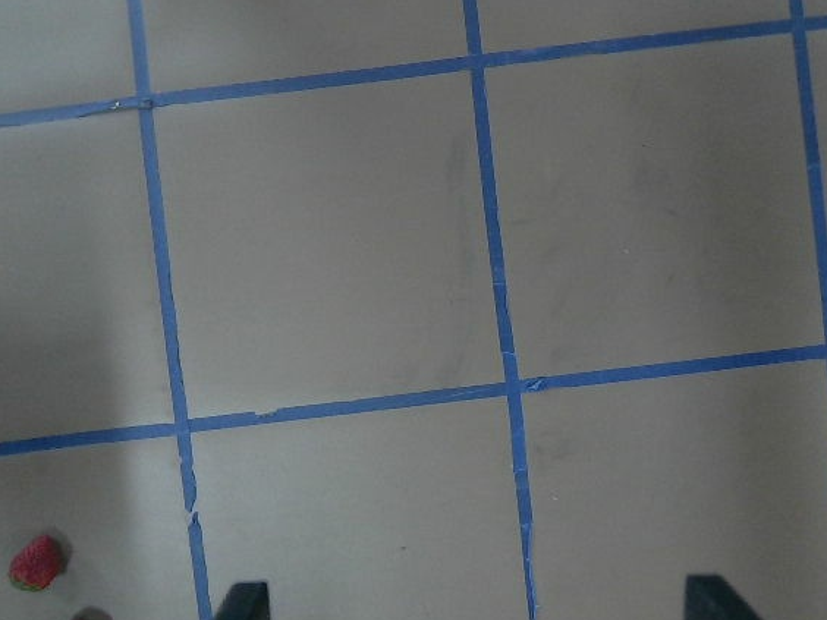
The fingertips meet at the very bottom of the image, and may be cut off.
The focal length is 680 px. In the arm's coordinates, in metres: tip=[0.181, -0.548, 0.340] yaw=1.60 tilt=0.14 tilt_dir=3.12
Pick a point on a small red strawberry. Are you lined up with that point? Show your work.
Small red strawberry: at (35, 566)
Spot straight below the gripper: (441, 443)
Error right in the picture ≈ -0.285 m
Error up in the picture ≈ -0.078 m
Picture right, in the arm's axes = (cos(yaw), sin(yaw)) = (cos(1.60), sin(1.60)) = (-0.029, 1.000)
Picture up, in the arm's axes = (-sin(yaw), cos(yaw)) = (-1.000, -0.029)
Move = error right · picture right + error up · picture up = -0.285 · (-0.029, 1.000) + (-0.078) · (-1.000, -0.029) = (0.086, -0.283) m
New position = tip + move = (0.181, -0.548) + (0.086, -0.283) = (0.267, -0.831) m
Distance to move = √(0.086² + (-0.283)²) = 0.296 m
Lined up (within 0.02 m)? 0.296 ≥ 0.02, so no
